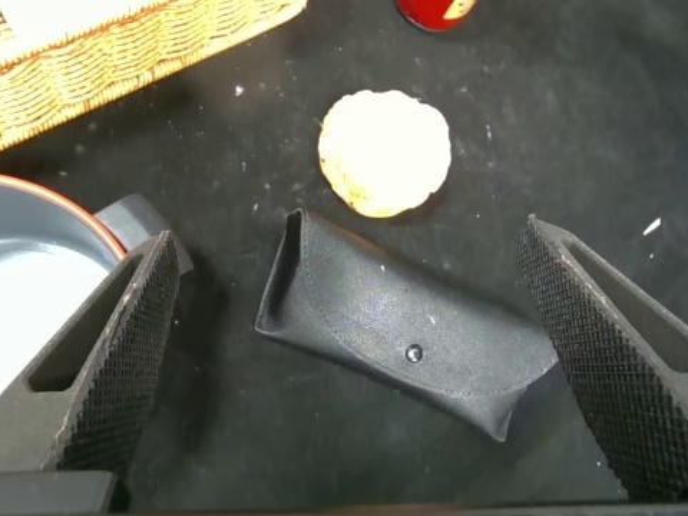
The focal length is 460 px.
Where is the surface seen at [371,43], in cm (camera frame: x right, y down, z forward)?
(1.9, -15.1, 32.7)

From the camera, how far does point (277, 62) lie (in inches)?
11.87

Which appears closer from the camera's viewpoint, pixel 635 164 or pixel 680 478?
pixel 680 478

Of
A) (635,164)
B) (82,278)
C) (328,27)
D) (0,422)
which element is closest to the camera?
(0,422)

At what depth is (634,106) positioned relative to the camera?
1.273ft

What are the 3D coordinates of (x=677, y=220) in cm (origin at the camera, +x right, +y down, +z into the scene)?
(25.4, -2.9, 37.1)

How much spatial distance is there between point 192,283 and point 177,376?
0.167 ft

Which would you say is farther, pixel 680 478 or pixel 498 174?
pixel 498 174

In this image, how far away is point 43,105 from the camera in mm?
231

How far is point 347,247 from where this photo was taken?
0.24 m

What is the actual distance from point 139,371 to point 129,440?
1.3 centimetres

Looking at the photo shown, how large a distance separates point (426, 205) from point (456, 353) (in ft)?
0.33

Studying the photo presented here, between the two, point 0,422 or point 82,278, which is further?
point 82,278

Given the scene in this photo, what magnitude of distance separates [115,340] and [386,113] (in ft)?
0.71

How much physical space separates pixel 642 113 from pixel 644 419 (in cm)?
39.0

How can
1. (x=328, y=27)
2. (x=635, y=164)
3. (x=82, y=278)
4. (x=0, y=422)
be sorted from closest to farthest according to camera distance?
(x=0, y=422) → (x=82, y=278) → (x=328, y=27) → (x=635, y=164)

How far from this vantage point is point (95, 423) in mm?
69

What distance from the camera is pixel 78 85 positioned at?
0.770ft

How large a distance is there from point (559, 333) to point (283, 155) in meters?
0.21

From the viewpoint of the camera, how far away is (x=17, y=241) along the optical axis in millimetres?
227

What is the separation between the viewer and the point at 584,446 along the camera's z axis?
0.982 ft

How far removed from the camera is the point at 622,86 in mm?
390

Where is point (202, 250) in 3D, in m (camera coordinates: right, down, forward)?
(-0.081, -0.005, 0.259)
